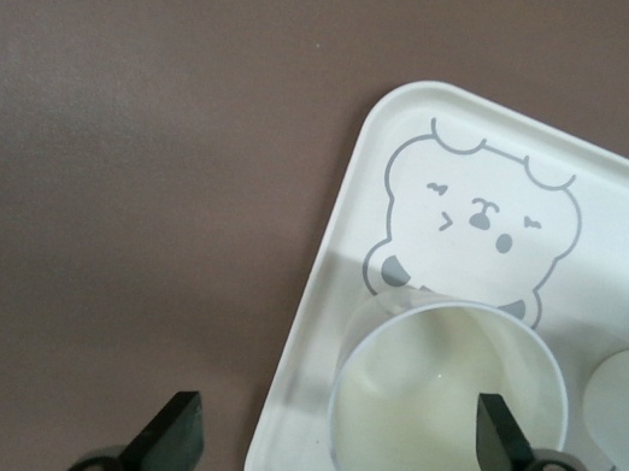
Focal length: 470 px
Prompt: how far to strafe and how far to raise or lower to aim at the cup at (422,352)
Response: Right: 0.035 meters, then up: 0.005 meters.

Prompt: remaining fingertip advance to the cup at (422,352)?
Response: 0.057 meters.

